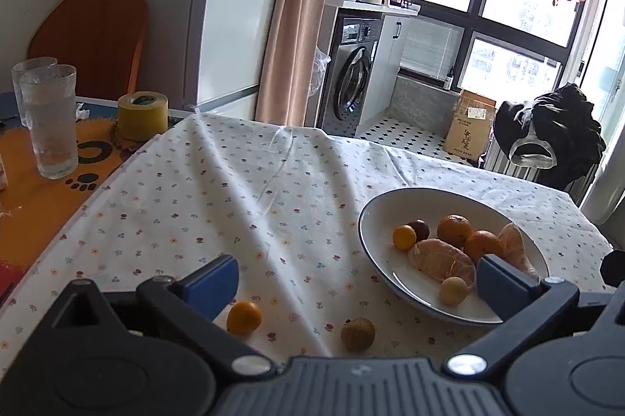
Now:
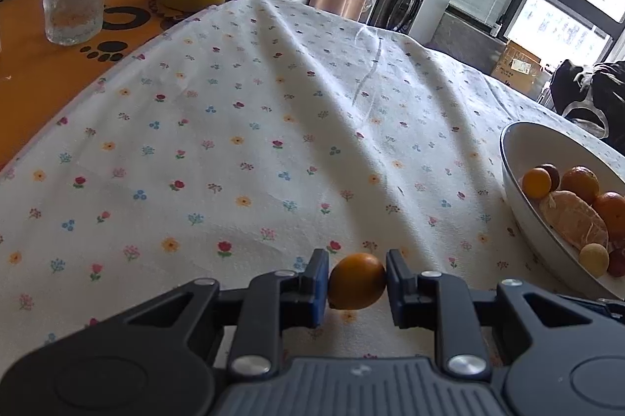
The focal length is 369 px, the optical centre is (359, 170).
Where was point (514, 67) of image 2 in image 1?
[471, 115]
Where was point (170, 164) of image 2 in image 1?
[132, 260]
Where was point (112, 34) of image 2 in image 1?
[86, 168]
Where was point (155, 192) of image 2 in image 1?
[124, 277]
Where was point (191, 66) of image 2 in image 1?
[142, 191]
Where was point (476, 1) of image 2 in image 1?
[425, 58]
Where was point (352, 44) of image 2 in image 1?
[267, 149]
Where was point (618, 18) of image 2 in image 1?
[564, 42]
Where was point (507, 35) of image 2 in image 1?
[460, 85]
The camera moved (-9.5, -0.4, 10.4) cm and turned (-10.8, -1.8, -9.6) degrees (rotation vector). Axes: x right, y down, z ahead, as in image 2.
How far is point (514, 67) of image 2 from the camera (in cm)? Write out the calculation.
Match in image 1: (471, 115)
Lens distortion: too large to triangulate
Estimated depth ≈ 226.8 cm
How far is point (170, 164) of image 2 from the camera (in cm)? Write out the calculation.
Match in image 1: (132, 260)
Lens distortion: too large to triangulate
Estimated depth ≈ 18.6 cm
